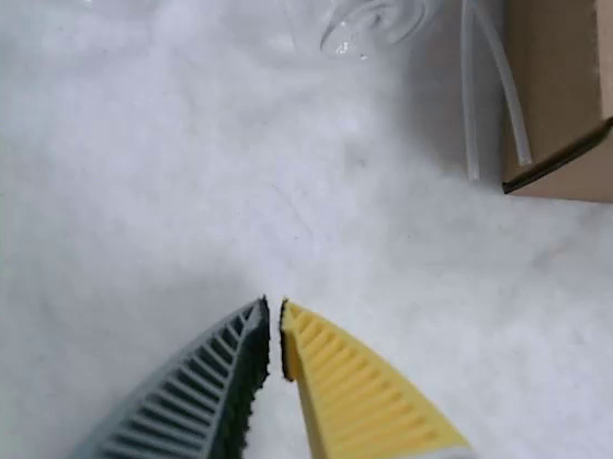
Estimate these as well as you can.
Between the box wall at (576, 71) and the thin dip tube at (468, 82), the one lying at greater depth is the thin dip tube.
The Euclidean distance from the box wall at (576, 71) to the thin dip tube at (468, 82) measures 5.2 centimeters.
In this photo, of the point at (134, 199) and the point at (528, 71), the more distant one is the point at (134, 199).
